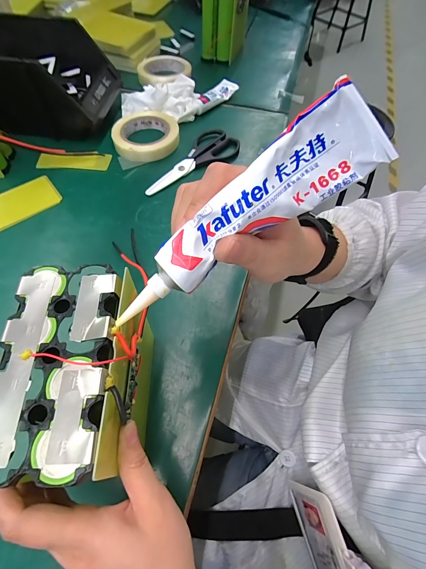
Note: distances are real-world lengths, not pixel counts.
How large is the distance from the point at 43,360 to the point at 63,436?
0.155ft

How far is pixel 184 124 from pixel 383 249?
1.371 feet

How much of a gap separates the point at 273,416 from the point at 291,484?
0.272 feet

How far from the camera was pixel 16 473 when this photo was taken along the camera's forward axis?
13.8 cm

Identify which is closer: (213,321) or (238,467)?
(213,321)

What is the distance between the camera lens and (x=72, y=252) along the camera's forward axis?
1.280ft

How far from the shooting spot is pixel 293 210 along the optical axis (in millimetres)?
168

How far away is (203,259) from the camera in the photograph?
0.533 feet

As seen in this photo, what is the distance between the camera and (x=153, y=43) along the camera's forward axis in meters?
0.699

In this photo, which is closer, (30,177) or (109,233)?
(109,233)

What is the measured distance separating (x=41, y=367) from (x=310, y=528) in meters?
0.329

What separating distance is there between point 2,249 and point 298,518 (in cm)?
50.8

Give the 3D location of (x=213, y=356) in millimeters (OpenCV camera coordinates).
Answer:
(-1, 82, 321)

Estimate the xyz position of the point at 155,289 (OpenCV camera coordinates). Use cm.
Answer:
(-3.5, 0.4, 17.1)

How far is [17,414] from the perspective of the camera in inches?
6.01

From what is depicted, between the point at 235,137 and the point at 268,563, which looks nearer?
the point at 268,563

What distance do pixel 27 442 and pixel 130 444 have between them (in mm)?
64

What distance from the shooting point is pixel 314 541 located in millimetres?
297

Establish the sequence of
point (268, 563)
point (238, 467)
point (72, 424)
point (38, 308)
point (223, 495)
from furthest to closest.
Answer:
point (238, 467) → point (223, 495) → point (268, 563) → point (38, 308) → point (72, 424)

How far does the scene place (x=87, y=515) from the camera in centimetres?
15.9

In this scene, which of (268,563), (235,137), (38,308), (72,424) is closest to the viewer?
(72,424)

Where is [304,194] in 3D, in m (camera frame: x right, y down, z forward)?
(0.050, -0.049, 0.168)

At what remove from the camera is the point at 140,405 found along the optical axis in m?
0.290
